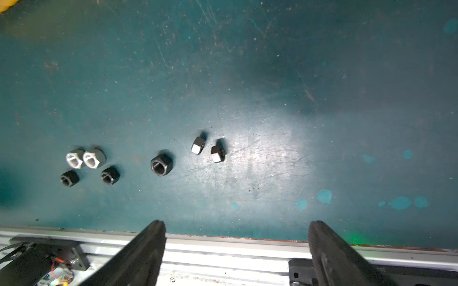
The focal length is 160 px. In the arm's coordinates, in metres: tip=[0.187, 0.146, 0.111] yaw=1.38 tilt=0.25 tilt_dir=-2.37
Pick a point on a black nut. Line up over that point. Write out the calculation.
Black nut: at (110, 175)
Where the gripper would land: (251, 158)
Offset right in the picture ≈ -0.201 m
Offset up in the picture ≈ -0.040 m
Picture right, in the arm's axes = (cos(yaw), sin(yaw)) = (cos(1.38), sin(1.38)) = (0.190, 0.982)
Picture up, in the arm's axes = (-sin(yaw), cos(yaw)) = (-0.982, 0.190)
Move = offset right × picture right + offset up × picture up = -0.201 × (0.190, 0.982) + (-0.040) × (-0.982, 0.190) = (0.001, -0.205) m
Target = tip + move = (0.187, 0.146) + (0.001, -0.205) = (0.188, -0.059) m
Length of the move = √(0.001² + (-0.205)²) = 0.205 m
Lined up before the move (within 0.02 m)? 0.205 ≥ 0.02, so no
